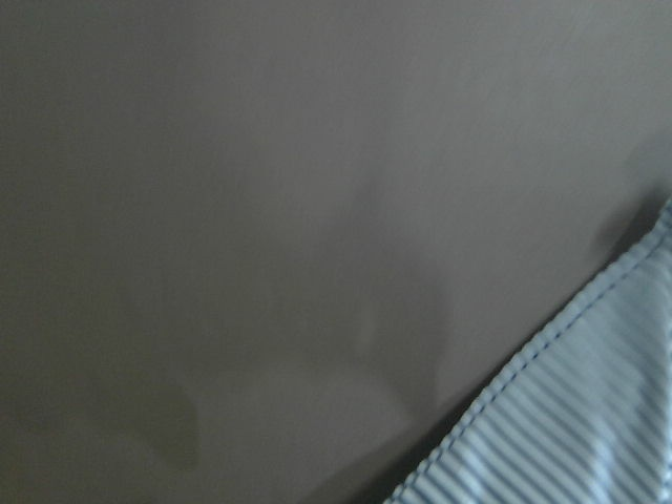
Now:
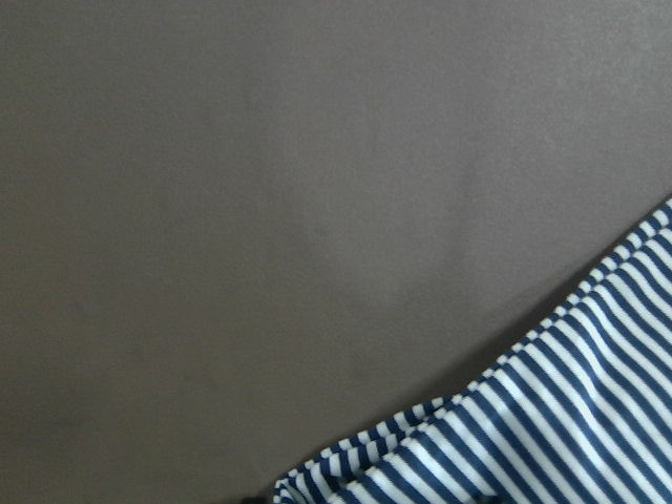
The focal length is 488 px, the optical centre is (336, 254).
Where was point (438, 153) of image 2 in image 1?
[348, 293]
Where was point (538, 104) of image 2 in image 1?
[434, 243]
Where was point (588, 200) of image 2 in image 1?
[482, 323]
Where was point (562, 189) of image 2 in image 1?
[459, 316]
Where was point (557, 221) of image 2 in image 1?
[455, 343]
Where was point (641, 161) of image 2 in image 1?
[526, 285]
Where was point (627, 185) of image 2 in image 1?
[515, 307]
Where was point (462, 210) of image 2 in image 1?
[372, 341]
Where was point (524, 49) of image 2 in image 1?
[420, 197]
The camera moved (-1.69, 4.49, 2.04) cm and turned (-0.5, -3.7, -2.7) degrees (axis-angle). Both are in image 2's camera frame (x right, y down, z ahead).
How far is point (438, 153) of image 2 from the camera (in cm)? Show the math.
Same point in image 1: (348, 293)
Lens distortion: small
With the camera's turn undone = (348, 293) rotated by (0.5, 3.7, 2.7) degrees = (378, 290)
Parallax in y = 290 - 153 = 137 px
Pixels from centre = 290 - 254 = 36 px
Depth = (focal length · move down - pixels from centre · move ahead) / parallax = (488 · 4.49 - 36 · 2.04) / 137 = (2191.12 - 73.44) / 137 = 2117.68 / 137 = 15.5 cm
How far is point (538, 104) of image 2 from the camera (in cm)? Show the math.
Same point in image 1: (434, 243)
Lens distortion: small
With the camera's turn undone = (434, 243) rotated by (0.5, 3.7, 2.7) degrees = (468, 244)
Parallax in y = 244 - 104 = 140 px
Pixels from centre = 244 - 254 = -10 px
Depth = (focal length · move down - pixels from centre · move ahead) / parallax = (488 · 4.49 - (-10) · 2.04) / 140 = (2191.12 - (-20.4)) / 140 = 2211.52 / 140 = 15.8 cm
